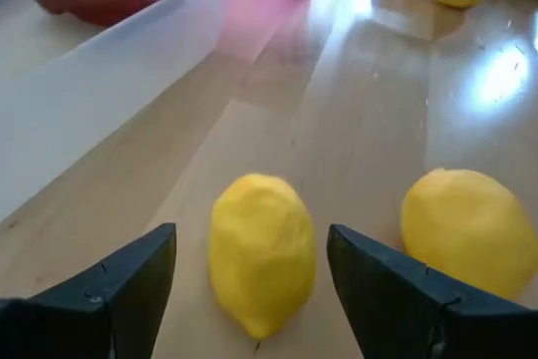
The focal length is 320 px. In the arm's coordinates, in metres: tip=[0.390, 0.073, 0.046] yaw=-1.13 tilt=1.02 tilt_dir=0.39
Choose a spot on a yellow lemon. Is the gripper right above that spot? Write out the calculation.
Yellow lemon: at (261, 248)
Where the gripper would land: (248, 260)
Gap right in the image ≈ 0.005 m
Gap up in the image ≈ 0.004 m
Image right, in the arm's axes = (cos(yaw), sin(yaw)) = (cos(-1.13), sin(-1.13)) = (0.427, -0.904)
Image up, in the arm's axes = (-sin(yaw), cos(yaw)) = (0.904, 0.427)
Move = gap right × image right + gap up × image up = 0.005 × (0.427, -0.904) + 0.004 × (0.904, 0.427) = (0.006, -0.003) m
New position = tip + move = (0.390, 0.073) + (0.006, -0.003) = (0.396, 0.070) m
Distance to move = √(0.006² + (-0.003)²) = 0.007 m
Lined up (within 0.02 m)? 0.007 < 0.02, so yes
